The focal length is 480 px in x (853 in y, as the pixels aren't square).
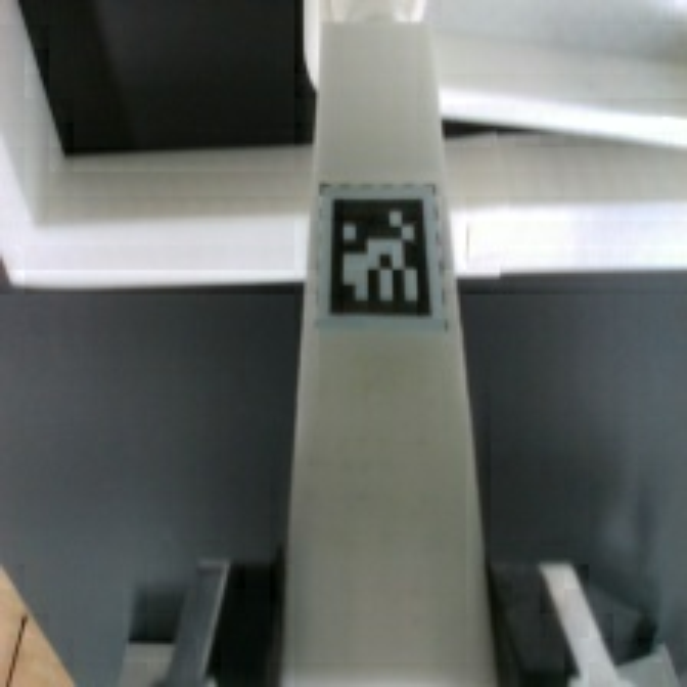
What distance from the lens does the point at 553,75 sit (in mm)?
196

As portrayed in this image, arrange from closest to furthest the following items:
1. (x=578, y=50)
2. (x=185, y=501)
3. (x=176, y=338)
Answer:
(x=578, y=50) < (x=176, y=338) < (x=185, y=501)

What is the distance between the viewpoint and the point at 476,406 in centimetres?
29.6

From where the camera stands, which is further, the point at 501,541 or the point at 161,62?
the point at 501,541

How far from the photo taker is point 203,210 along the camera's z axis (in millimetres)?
213

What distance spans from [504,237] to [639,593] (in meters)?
0.270

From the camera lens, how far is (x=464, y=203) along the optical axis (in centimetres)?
20.5

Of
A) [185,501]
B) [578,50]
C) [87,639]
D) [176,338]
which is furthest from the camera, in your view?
[87,639]

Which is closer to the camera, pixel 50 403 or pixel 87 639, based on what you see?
pixel 50 403

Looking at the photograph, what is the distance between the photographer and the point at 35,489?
0.344 m

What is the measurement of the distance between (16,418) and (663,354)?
0.395m

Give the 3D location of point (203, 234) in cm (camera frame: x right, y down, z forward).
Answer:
(-6.3, -2.6, 21.2)

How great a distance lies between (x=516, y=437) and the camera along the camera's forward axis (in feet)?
1.004

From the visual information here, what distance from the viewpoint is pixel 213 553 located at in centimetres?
37.3

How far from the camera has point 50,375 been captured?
0.296 meters

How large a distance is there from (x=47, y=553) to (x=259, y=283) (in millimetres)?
245

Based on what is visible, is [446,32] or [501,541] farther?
[501,541]

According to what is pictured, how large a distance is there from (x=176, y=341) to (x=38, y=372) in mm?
90

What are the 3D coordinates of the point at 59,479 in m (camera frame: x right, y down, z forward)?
(-0.202, 0.056, 0.340)

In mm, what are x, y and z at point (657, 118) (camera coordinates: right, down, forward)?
(125, -50, 196)

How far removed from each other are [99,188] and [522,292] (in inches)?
8.32

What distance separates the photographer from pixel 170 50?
0.689 feet

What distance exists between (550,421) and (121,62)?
0.259 meters
